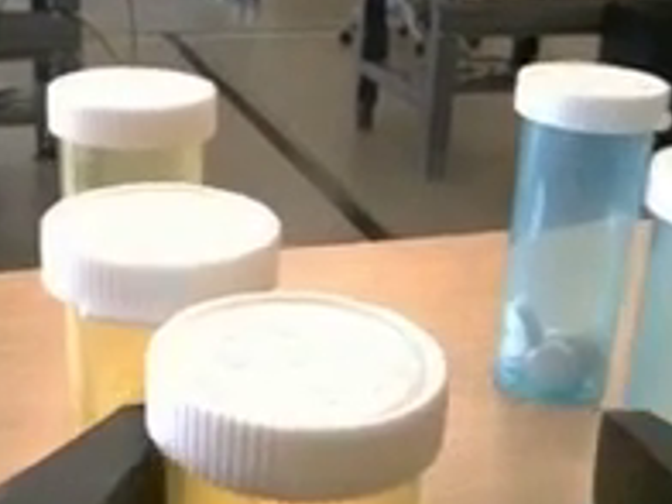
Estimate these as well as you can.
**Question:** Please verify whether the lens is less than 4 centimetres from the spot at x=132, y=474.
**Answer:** no

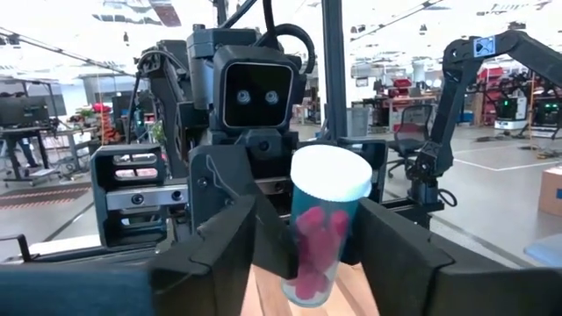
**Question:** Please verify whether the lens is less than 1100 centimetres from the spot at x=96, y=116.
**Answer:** yes

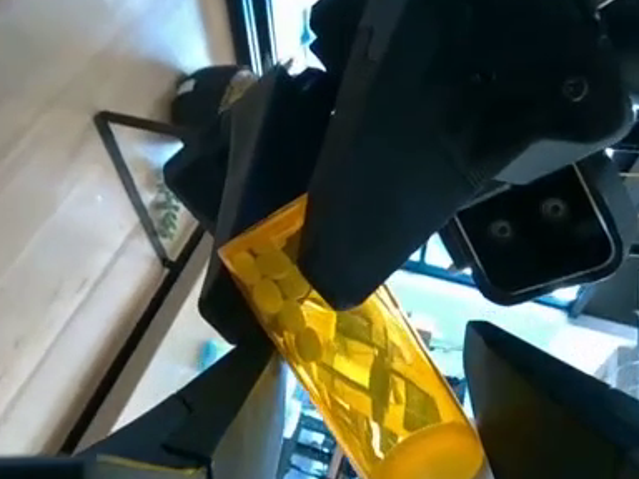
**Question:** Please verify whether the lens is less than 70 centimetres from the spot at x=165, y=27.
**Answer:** yes

